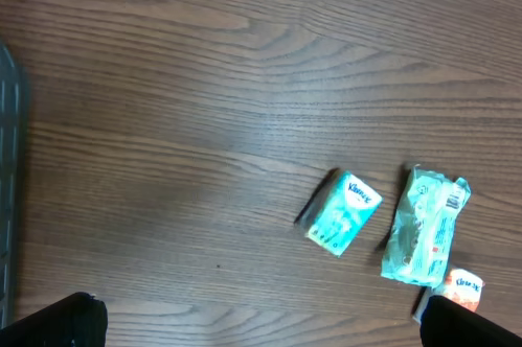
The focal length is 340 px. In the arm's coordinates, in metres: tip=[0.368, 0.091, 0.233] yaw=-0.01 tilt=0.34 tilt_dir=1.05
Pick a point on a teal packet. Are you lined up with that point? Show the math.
Teal packet: at (434, 198)
Going straight down, the gripper lands at: (218, 182)
Offset right in the picture ≈ 0.216 m
Offset up in the picture ≈ -0.015 m
Picture right, in the arm's axes = (cos(yaw), sin(yaw)) = (cos(-0.01), sin(-0.01)) = (1.000, -0.010)
Picture up, in the arm's axes = (-sin(yaw), cos(yaw)) = (0.010, 1.000)
Move = offset right · picture right + offset up · picture up = 0.216 · (1.000, -0.010) + (-0.015) · (0.010, 1.000) = (0.216, -0.017) m
Goal = tip + move = (0.368, 0.091) + (0.216, -0.017) = (0.584, 0.074) m
Length of the move = √(0.216² + (-0.017)²) = 0.217 m
Lined up (within 0.02 m)? 0.217 ≥ 0.02, so no
